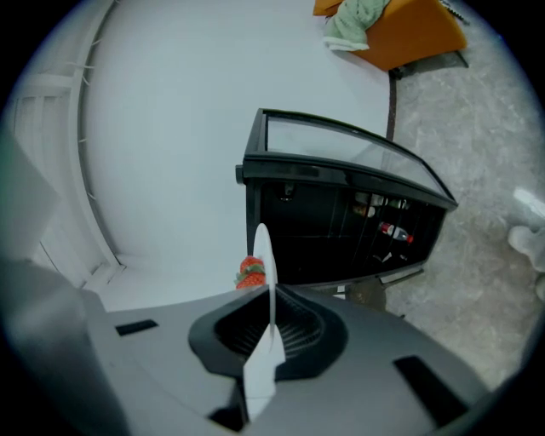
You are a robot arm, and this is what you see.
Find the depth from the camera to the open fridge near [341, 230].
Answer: Approximately 65.1 centimeters
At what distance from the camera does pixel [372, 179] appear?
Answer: Approximately 22.7 centimeters
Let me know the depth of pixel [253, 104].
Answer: Approximately 57.3 centimeters
